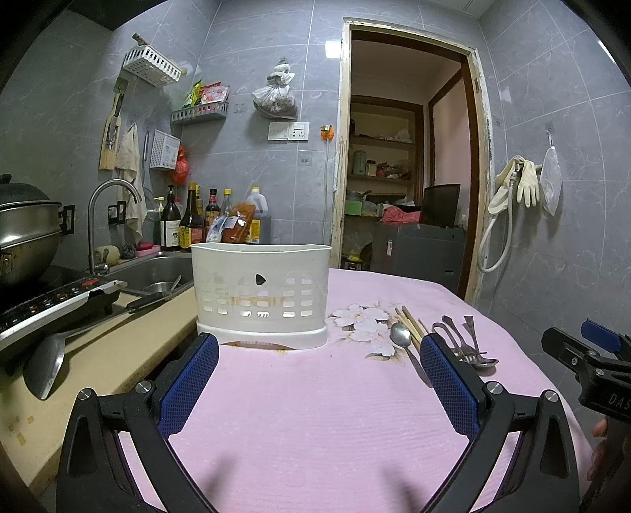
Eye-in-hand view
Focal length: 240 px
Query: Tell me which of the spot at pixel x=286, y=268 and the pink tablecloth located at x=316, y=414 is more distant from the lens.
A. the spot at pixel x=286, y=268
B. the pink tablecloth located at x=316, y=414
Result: A.
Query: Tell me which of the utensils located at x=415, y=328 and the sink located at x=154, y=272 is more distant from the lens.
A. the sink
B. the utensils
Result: A.
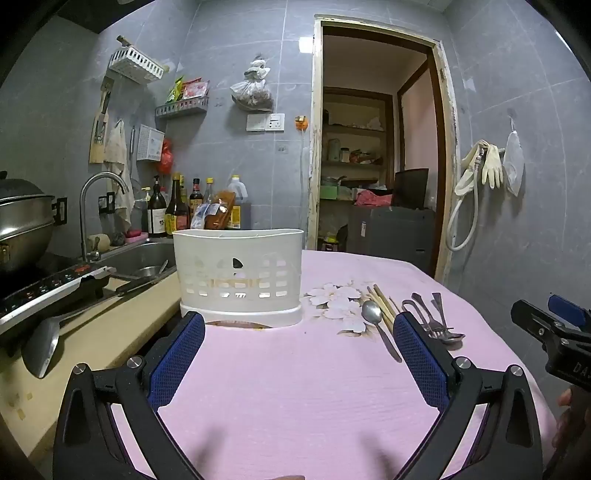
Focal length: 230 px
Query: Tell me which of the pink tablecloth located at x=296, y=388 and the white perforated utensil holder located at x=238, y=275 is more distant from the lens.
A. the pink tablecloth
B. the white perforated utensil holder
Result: B.
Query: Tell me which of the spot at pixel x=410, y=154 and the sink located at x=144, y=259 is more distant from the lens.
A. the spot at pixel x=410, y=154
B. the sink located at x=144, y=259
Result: A.
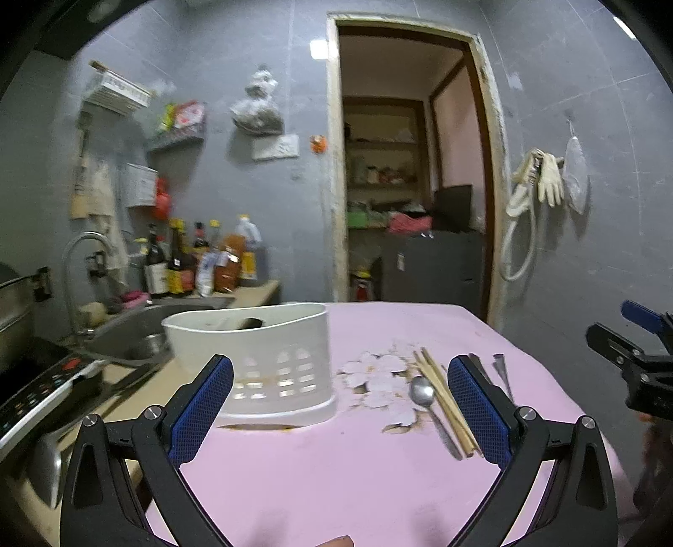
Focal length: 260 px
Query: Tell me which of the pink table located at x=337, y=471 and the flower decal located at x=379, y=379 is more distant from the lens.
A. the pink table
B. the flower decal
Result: B.
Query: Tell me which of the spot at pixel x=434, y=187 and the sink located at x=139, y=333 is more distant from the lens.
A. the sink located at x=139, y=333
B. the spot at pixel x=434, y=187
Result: B.
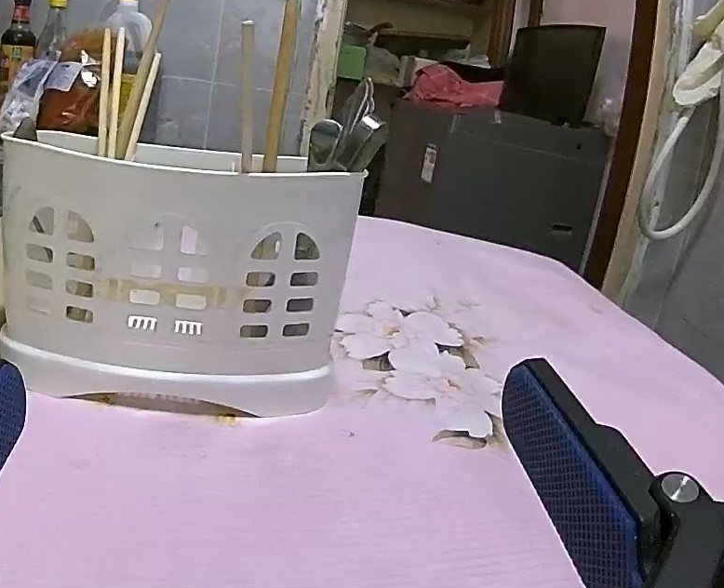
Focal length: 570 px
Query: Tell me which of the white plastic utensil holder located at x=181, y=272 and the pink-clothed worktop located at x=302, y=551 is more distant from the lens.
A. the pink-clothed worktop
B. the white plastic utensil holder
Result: B.
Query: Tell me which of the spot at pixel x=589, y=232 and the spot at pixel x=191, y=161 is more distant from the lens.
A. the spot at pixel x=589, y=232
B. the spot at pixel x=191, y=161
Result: A.
